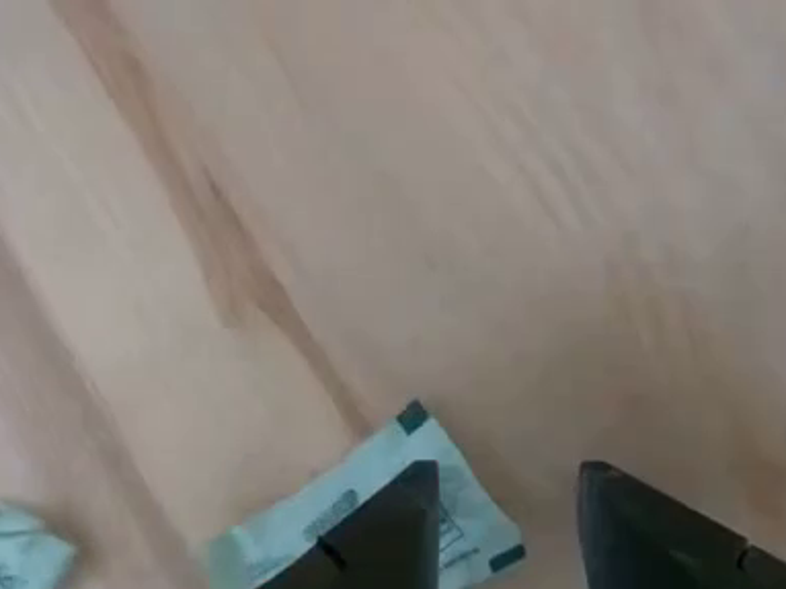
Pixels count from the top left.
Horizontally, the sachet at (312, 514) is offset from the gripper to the left.
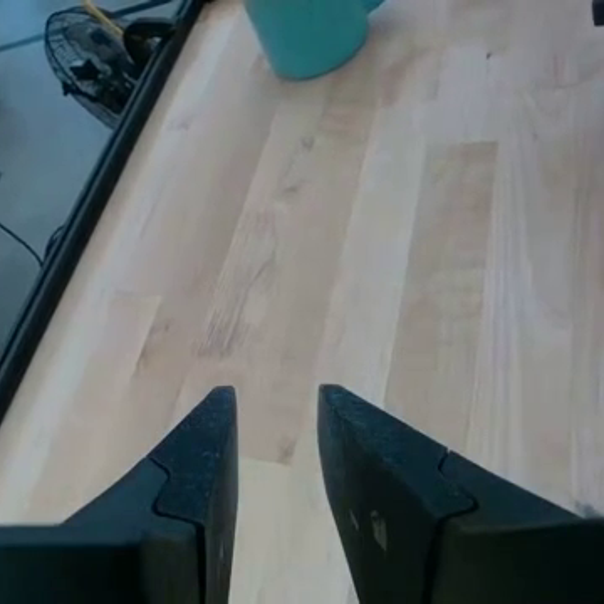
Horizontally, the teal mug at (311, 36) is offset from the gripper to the right.
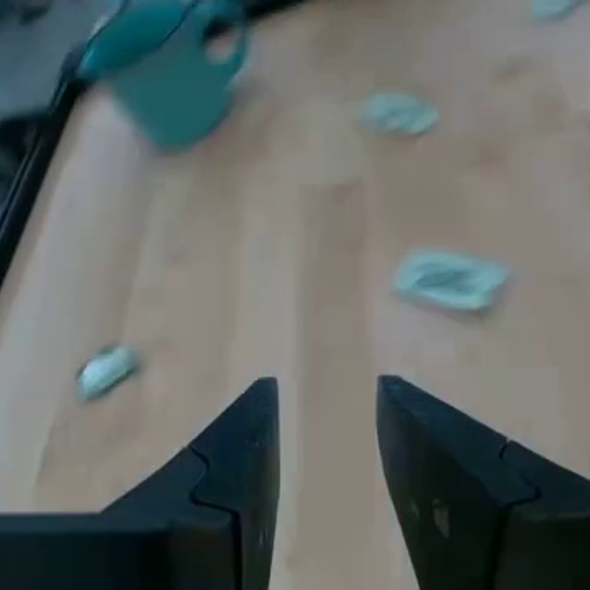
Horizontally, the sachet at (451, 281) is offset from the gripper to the right.
